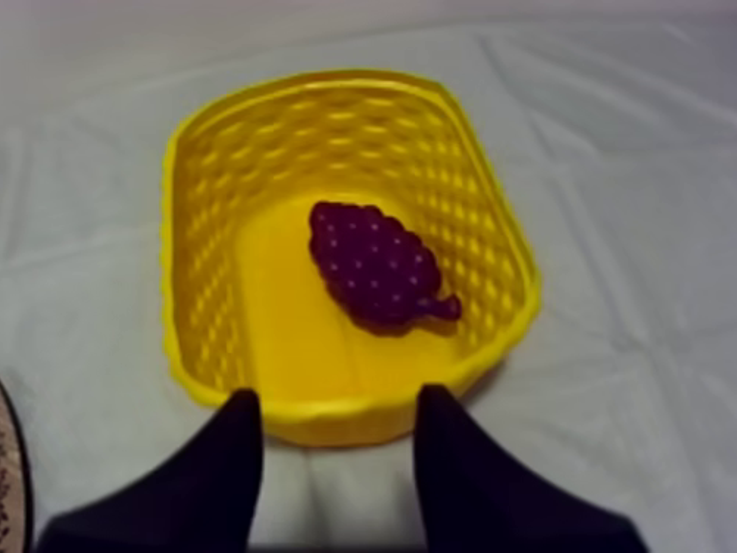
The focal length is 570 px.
**Is a yellow basket in the frame?**
Yes.

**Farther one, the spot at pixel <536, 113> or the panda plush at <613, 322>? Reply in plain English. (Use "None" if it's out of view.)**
None

